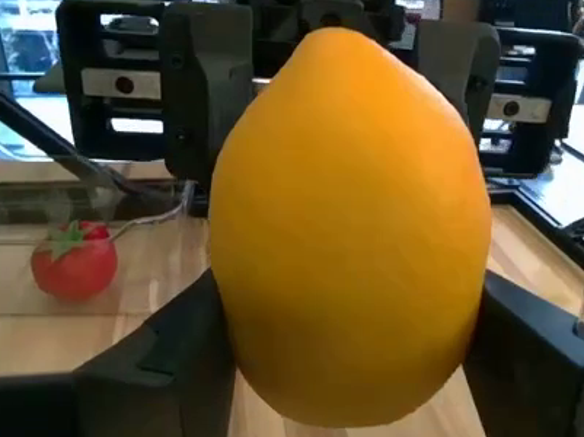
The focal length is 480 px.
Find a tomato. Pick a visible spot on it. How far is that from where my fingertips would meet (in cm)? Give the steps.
Where the fingertips would meet: pixel (360, 285), depth ≈ 10.9 cm
Tomato: pixel (73, 261), depth ≈ 40.6 cm
Ahead = object depth − fingertip depth = 40.6 − 10.9 = 29.7 cm
Right of the fingertips ≈ -21.9 cm
Down from the fingertips ≈ 3.0 cm
Straight-line distance = √(ahead² + right² + down²) = √(29.7² + (-21.9)² + 3.0²) = 37.0 cm
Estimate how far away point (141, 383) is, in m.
0.056
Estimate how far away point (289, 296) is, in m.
0.080
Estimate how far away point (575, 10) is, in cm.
223.8
